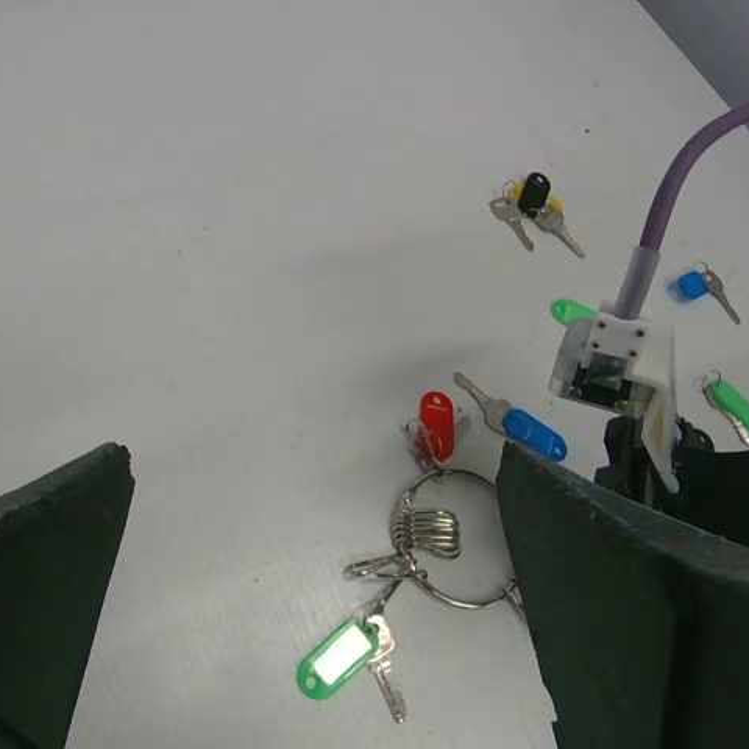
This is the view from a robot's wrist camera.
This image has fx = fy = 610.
Query: A vertical line starts at the photo's centre and slides sideways. To cross the blue-tagged key seen at (511, 422) before reaching a side edge, which way should it slide, right or left?
Result: Right.
Query: Moving from the green-tagged key seen at (348, 648) to the blue-tagged key seen at (511, 422), does the horizontal pixel coordinate increase?
Result: Yes.
Query: If the green-capped key seen at (726, 397) and the green-tagged key seen at (348, 648) traded places in a tray, with the green-tagged key seen at (348, 648) moving to where the green-capped key seen at (726, 397) is, which way in the image would the green-tagged key seen at (348, 648) move, right or left?
Result: Right.
Query: Suppose you skip the green-capped key seen at (726, 397) except when it is farther from the camera than the green-tagged key seen at (348, 648). Do you skip the green-capped key seen at (726, 397)?
Result: No.
Query: In top-left-origin pixel coordinates, is the y of the green-tagged key seen at (348, 648) minus the y of the green-capped key seen at (726, 397) positive or negative?
Result: Positive.
Query: If someone denied that the green-capped key seen at (726, 397) is farther from the camera than the green-tagged key seen at (348, 648), would they be right or wrong?
Result: Wrong.
